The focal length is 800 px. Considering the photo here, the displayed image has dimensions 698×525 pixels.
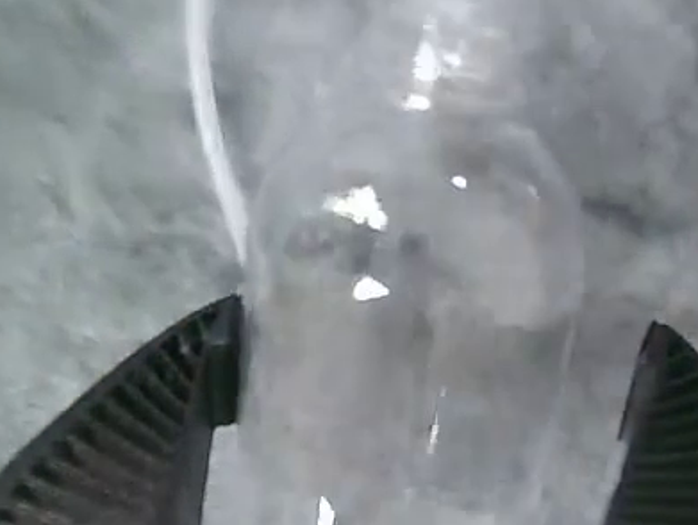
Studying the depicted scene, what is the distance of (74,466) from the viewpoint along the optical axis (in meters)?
0.09

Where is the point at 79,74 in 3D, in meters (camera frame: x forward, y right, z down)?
(0.121, -0.041, -0.029)

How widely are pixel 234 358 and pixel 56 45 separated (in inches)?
2.15

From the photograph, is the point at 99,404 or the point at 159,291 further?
the point at 159,291

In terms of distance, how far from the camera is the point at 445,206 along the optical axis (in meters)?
0.12

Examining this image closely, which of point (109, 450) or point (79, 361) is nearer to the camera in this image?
point (109, 450)

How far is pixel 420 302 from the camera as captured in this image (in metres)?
0.12

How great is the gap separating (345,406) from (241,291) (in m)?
0.02

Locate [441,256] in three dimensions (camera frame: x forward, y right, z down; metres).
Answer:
(0.120, 0.014, -0.001)

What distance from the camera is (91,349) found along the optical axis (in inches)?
5.32

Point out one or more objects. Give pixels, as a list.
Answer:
- clear bottle [413,304]

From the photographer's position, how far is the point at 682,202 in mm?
121

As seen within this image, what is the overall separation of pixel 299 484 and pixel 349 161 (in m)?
0.05

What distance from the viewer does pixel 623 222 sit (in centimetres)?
12.3

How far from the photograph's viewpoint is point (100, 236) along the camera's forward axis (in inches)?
5.10

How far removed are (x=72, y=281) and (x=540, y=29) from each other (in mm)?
84

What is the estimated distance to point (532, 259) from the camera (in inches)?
4.74
